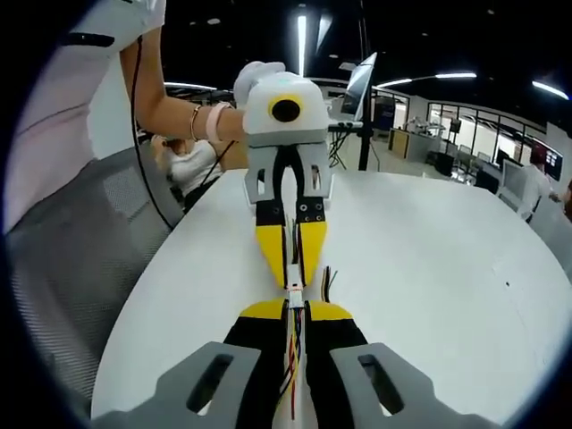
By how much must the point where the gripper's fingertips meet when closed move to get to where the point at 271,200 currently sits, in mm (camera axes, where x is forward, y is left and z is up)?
(25, 28, 69)

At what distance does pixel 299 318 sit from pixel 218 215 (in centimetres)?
26.5

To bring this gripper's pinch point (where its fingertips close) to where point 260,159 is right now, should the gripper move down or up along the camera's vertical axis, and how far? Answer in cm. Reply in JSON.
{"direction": "up", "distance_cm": 11.0}

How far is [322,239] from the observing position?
14.0 cm

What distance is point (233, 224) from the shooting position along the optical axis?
306 millimetres

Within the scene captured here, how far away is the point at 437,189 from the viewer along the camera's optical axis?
0.469 meters

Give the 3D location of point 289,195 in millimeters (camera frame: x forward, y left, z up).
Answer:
(401, 7, 47)

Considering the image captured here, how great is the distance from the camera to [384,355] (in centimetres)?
4.7

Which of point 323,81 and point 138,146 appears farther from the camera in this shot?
point 323,81

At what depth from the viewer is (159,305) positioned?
161 millimetres

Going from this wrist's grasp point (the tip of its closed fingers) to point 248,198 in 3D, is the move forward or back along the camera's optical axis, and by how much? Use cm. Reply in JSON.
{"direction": "forward", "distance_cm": 2.9}

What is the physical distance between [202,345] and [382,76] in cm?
641.8

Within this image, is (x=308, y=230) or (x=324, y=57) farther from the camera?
(x=324, y=57)

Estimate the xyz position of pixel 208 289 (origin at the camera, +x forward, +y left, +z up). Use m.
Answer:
(0.192, 0.097, -0.083)

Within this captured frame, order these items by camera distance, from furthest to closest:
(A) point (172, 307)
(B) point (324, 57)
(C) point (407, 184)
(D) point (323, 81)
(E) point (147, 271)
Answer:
1. (D) point (323, 81)
2. (B) point (324, 57)
3. (C) point (407, 184)
4. (E) point (147, 271)
5. (A) point (172, 307)

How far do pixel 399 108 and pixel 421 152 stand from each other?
2122 millimetres

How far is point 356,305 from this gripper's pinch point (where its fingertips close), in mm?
84

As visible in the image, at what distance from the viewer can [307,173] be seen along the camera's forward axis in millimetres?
160

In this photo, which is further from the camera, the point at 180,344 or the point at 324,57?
the point at 324,57

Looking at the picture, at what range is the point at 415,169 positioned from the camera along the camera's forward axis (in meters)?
3.300

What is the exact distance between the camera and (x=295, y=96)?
0.398 ft

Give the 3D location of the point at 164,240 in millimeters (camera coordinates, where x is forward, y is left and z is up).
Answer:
(272, 223, -41)

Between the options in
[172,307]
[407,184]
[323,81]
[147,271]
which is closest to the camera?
[172,307]

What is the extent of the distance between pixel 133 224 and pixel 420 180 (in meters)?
0.776

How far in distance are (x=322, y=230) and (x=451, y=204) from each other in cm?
49.2

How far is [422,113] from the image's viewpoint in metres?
4.480

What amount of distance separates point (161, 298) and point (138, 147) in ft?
0.875
